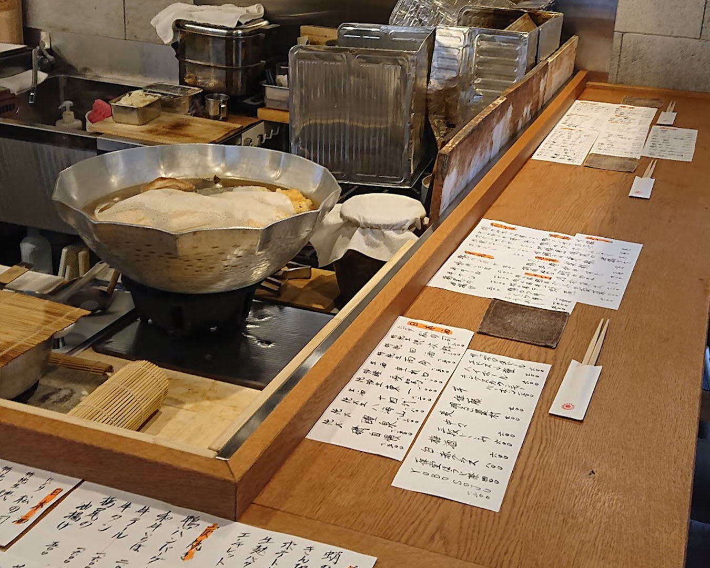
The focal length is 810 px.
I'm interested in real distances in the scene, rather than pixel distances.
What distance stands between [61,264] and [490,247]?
2.43 metres

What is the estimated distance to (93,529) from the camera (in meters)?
1.00

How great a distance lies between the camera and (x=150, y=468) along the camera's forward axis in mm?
1043

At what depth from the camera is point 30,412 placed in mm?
1129

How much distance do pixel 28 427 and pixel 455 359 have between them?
766mm

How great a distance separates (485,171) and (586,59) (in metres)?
1.86

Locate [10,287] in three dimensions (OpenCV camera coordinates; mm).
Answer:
(-833, 10, 1955)

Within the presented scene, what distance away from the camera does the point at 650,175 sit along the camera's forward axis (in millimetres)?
2715

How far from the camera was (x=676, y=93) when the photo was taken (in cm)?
390

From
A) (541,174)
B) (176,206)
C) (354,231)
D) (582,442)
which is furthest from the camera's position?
(541,174)

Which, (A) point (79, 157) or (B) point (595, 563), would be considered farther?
(A) point (79, 157)

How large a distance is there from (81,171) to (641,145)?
2.13 meters

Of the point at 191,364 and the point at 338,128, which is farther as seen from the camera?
the point at 338,128

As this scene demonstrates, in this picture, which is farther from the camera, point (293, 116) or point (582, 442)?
point (293, 116)

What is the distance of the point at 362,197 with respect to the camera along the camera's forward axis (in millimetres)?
2209

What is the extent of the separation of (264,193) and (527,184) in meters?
1.06

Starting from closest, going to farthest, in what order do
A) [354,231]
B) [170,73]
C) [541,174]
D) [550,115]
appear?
[354,231], [541,174], [550,115], [170,73]

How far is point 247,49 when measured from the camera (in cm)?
399

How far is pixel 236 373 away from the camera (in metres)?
1.68

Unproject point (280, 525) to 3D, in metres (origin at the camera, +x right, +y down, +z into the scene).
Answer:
(-0.10, 0.31, 1.05)

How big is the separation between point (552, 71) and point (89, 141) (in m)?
2.02

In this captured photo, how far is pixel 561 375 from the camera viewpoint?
1498 millimetres

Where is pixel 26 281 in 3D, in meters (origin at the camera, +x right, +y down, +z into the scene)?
(-0.80, -0.01, 1.98)
